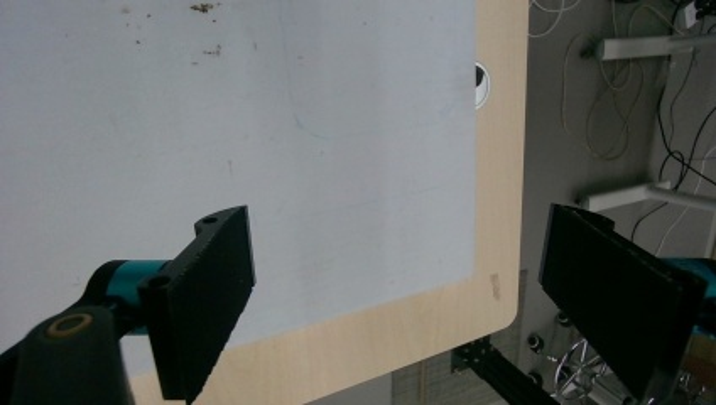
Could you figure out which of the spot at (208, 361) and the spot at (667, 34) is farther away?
The spot at (667, 34)
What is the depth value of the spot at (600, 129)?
Approximately 1444 mm
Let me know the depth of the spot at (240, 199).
Approximately 338 mm
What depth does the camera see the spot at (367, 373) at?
Approximately 466 mm
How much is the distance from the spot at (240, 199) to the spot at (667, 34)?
Approximately 1885 mm
